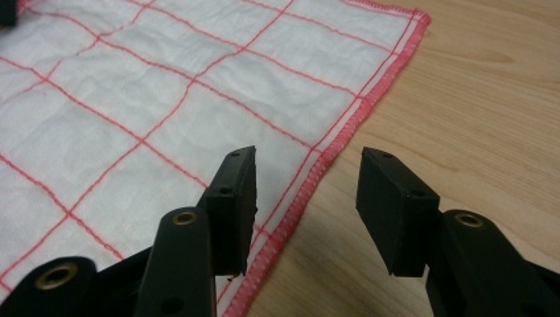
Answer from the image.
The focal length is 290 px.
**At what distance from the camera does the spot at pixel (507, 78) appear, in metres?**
approximately 0.168 m

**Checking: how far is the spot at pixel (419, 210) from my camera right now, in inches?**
approximately 2.7 in

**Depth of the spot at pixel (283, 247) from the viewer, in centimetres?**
approximately 12.4 cm

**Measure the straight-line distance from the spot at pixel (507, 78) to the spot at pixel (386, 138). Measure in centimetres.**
approximately 8.8 cm

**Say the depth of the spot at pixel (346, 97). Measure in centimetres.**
approximately 16.6 cm

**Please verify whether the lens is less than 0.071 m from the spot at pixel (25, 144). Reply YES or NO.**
NO

